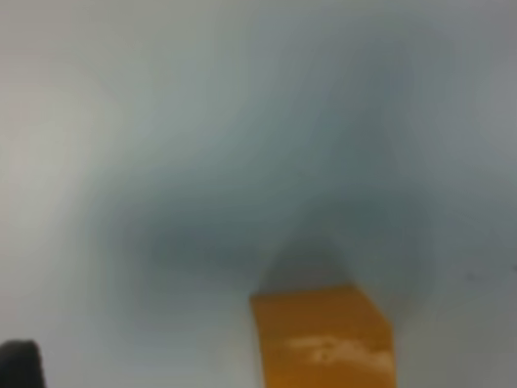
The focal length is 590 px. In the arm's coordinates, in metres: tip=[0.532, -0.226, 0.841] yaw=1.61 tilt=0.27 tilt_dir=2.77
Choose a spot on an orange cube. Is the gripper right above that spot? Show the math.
Orange cube: at (327, 362)
Going straight down, the gripper lands at: (241, 267)
Offset right in the picture ≈ 0.021 m
Offset up in the picture ≈ -0.020 m
Picture right, in the arm's axes = (cos(yaw), sin(yaw)) = (cos(1.61), sin(1.61)) = (-0.039, 0.999)
Picture up, in the arm's axes = (-sin(yaw), cos(yaw)) = (-0.999, -0.039)
Move = offset right × picture right + offset up × picture up = 0.021 × (-0.039, 0.999) + (-0.020) × (-0.999, -0.039) = (0.019, 0.022) m
New position = tip + move = (0.532, -0.226) + (0.019, 0.022) = (0.551, -0.204) m
Length of the move = √(0.019² + 0.022²) = 0.029 m
Lined up (within 0.02 m)? 0.029 ≥ 0.02, so no
